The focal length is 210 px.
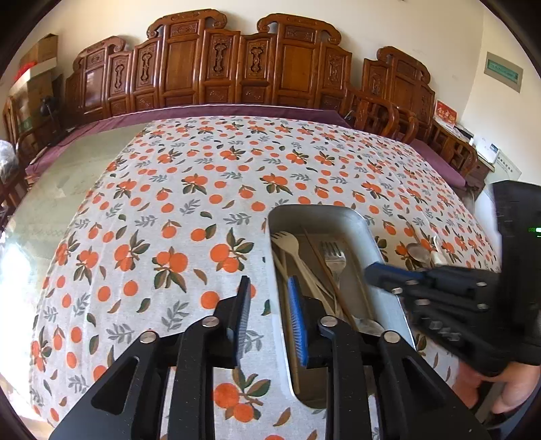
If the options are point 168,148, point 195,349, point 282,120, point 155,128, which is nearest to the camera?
point 195,349

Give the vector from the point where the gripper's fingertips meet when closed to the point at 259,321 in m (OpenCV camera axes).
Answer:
(-0.010, 0.058, 0.068)

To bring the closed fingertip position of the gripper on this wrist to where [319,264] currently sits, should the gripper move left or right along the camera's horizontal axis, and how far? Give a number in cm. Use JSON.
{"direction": "right", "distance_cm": 6.1}

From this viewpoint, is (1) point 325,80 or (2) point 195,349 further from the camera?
(1) point 325,80

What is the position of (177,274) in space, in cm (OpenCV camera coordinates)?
(-10.8, 5.1, 22.1)

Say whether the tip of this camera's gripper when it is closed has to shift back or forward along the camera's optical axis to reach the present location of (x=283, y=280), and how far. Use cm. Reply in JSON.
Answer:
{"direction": "forward", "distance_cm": 9.2}

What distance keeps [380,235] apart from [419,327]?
0.760ft

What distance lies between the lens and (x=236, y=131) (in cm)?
49.4

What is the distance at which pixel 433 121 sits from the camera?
1.091 metres

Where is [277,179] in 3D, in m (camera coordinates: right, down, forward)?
(0.012, -0.089, 0.362)

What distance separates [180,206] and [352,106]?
1.179 meters

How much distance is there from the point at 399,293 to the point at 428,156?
121.7cm

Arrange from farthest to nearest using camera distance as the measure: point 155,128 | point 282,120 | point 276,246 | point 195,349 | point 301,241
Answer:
point 282,120 → point 155,128 → point 301,241 → point 276,246 → point 195,349

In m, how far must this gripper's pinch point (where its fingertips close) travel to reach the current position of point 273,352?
0.096

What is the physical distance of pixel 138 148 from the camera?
41.0cm

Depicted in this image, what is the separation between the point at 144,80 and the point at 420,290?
5.044 feet

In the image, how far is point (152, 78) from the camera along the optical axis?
882 mm

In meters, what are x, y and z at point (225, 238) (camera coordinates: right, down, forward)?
(-0.058, 0.010, 0.264)

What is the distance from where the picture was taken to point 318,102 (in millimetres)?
1093

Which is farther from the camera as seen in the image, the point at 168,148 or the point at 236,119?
the point at 236,119

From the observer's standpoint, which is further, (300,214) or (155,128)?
(155,128)

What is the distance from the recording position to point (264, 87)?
1023mm

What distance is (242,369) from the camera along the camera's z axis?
0.163 metres

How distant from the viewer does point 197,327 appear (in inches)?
2.88

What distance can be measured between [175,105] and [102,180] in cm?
98.9

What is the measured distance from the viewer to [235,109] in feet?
3.173

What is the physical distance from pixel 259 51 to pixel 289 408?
142.5 centimetres
